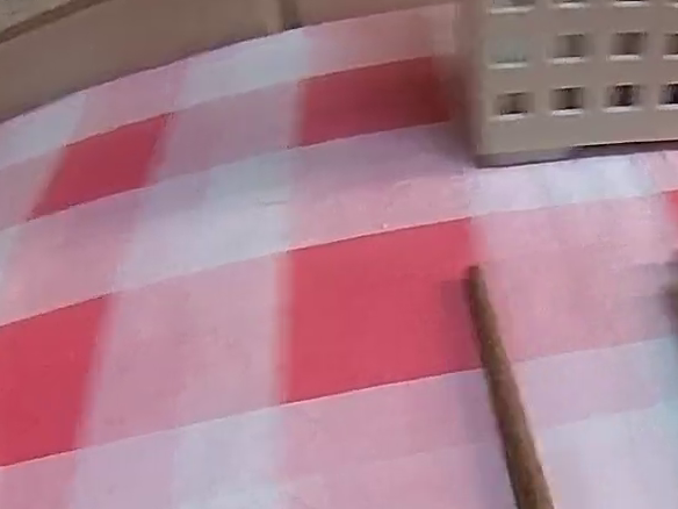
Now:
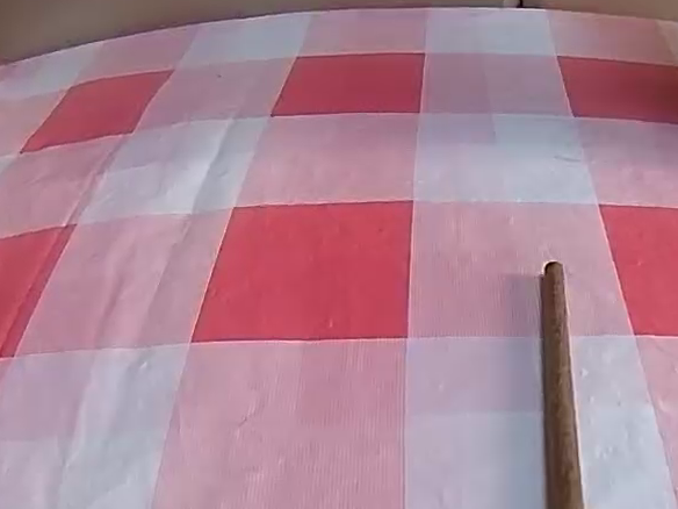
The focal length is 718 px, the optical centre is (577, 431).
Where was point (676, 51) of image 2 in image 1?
[433, 39]
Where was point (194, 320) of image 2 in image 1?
out of view
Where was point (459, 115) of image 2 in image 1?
[181, 178]
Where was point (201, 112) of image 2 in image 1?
out of view
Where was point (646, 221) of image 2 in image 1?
[330, 259]
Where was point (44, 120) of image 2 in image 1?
out of view
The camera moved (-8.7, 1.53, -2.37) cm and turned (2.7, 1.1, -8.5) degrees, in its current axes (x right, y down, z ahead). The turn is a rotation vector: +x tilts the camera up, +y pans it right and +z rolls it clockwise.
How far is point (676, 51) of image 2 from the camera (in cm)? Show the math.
In image 1: (433, 39)
Lens distortion: too large to triangulate
Depth ≈ 30.3 cm
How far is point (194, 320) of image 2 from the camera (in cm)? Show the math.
In image 1: out of view, so can't triangulate
Depth ≈ 16.5 cm
